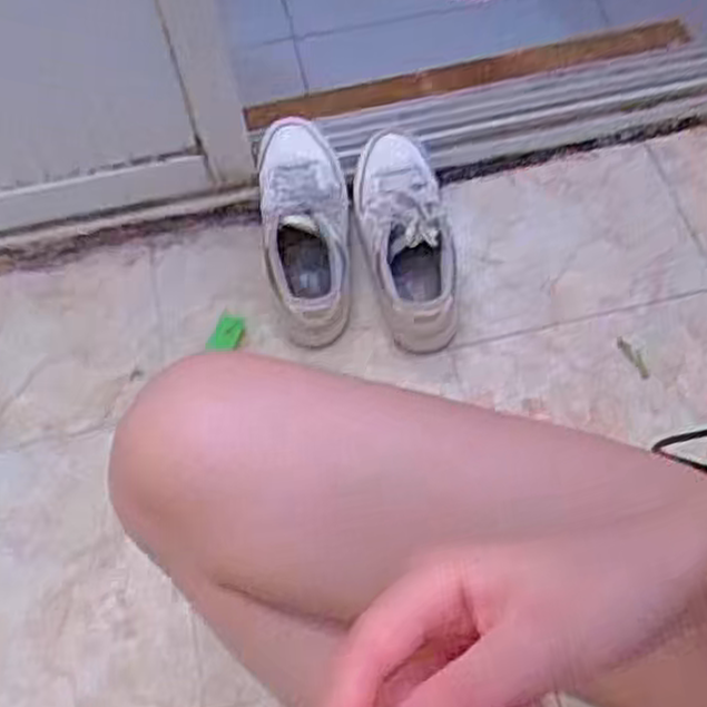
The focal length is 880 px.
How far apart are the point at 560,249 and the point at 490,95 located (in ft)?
0.70

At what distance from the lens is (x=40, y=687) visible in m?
0.78

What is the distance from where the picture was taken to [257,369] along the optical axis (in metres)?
0.46

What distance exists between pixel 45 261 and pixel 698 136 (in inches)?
30.38

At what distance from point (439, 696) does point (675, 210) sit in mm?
857

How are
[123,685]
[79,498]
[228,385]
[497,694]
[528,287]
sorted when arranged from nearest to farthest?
[497,694] → [228,385] → [123,685] → [79,498] → [528,287]

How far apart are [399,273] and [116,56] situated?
0.41 metres

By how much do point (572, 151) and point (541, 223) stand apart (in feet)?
0.36

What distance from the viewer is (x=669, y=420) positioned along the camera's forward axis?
85.6cm

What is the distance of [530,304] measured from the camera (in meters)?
0.94

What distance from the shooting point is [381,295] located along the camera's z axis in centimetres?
90.3

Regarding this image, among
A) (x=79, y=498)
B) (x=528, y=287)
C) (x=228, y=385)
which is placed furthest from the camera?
(x=528, y=287)

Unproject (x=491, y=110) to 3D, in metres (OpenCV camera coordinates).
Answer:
(0.162, -0.284, 1.027)

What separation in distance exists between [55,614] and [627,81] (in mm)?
863

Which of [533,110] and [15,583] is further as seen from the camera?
[533,110]

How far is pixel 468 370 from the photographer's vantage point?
2.948ft

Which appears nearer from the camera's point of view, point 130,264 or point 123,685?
point 123,685

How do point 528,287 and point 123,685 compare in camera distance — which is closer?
point 123,685

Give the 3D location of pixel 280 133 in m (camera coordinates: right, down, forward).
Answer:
(-0.079, -0.239, 0.956)

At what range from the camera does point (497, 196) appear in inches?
39.47

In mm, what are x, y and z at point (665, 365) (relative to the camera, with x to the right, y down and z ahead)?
(318, 12, 890)

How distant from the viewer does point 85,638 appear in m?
0.80

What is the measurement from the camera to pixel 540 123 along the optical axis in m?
1.03
